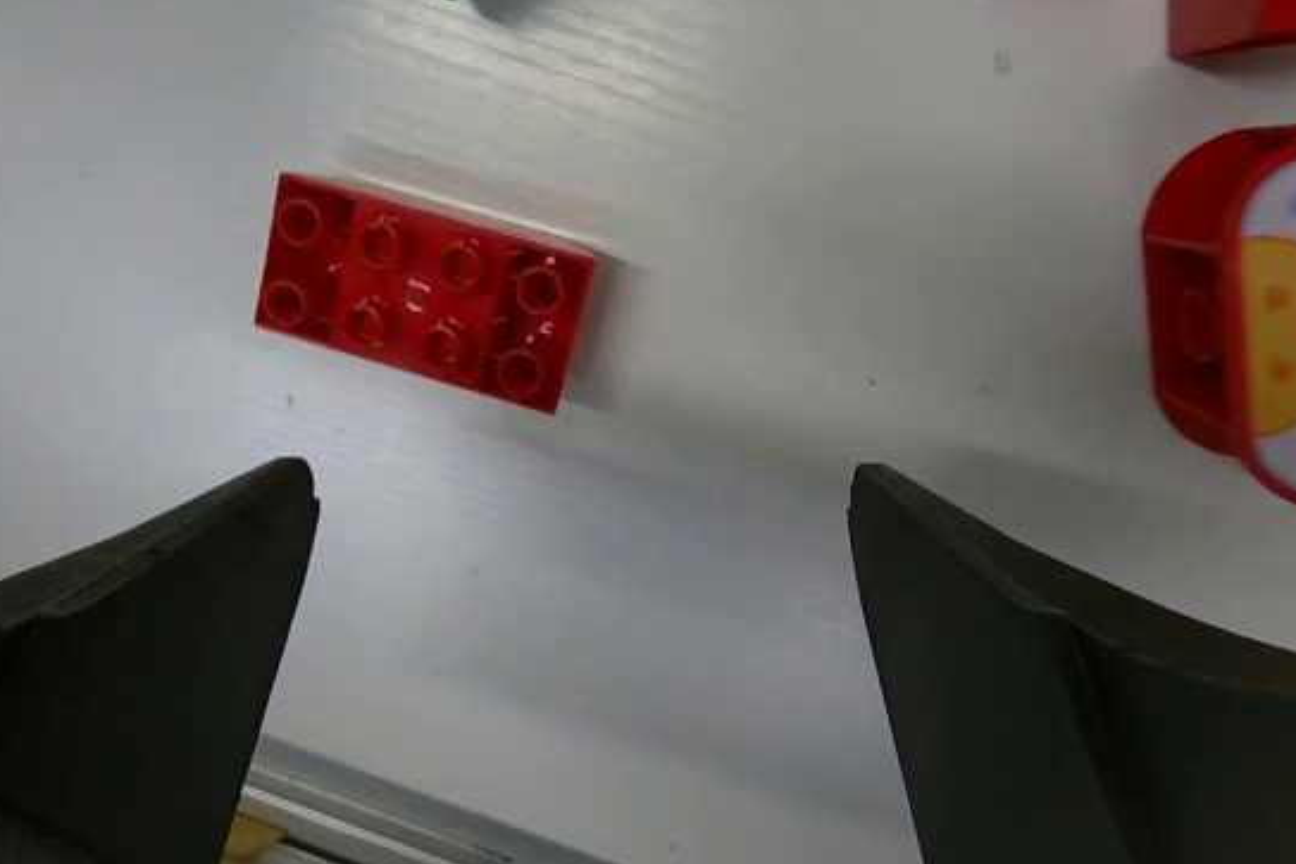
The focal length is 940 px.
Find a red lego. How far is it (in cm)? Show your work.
Pixel: (415, 289)
Edge pixels: (268, 247), (575, 334)
Apparent size = sqrt((575 - 268)^2 + (334 - 247)^2) = 319 px
True size: about 6.3 cm
Distance = focal length * true size / apparent size = 940 * 6.3 / 319 = 18.6 cm
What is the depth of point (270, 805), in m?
0.233
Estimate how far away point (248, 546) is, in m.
0.126
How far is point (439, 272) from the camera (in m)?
0.175
